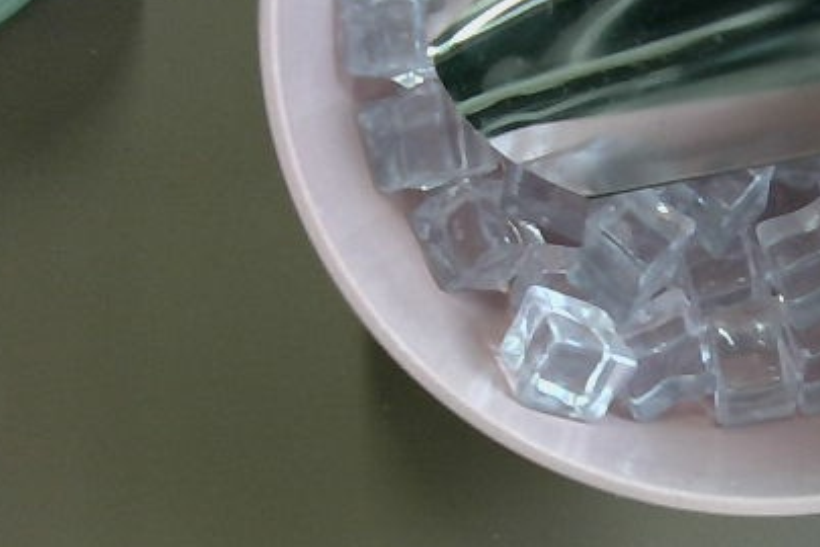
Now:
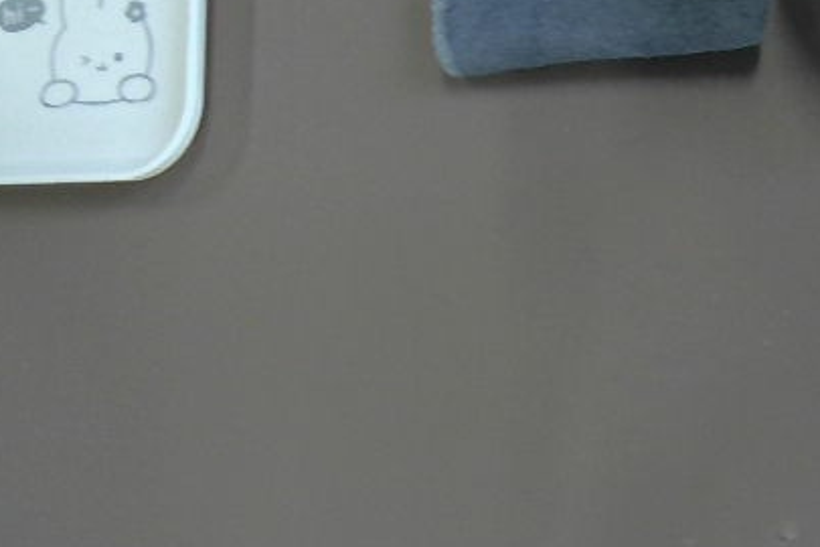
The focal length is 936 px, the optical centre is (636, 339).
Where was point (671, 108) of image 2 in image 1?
out of view
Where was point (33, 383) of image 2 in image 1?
out of view
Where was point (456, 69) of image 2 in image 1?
out of view
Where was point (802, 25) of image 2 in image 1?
out of view
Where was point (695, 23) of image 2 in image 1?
out of view
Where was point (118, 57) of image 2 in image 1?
out of view
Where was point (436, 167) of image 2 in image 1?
out of view
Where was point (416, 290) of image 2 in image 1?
out of view
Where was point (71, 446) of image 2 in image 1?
out of view
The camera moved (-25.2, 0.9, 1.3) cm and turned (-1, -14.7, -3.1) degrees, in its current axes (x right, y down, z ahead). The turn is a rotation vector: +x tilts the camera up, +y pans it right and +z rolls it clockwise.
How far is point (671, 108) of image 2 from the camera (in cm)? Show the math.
Match in image 1: out of view, so can't triangulate
Depth by eye ≈ 33.9 cm
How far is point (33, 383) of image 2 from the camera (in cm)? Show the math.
Match in image 1: out of view, so can't triangulate
Depth by eye ≈ 40.2 cm
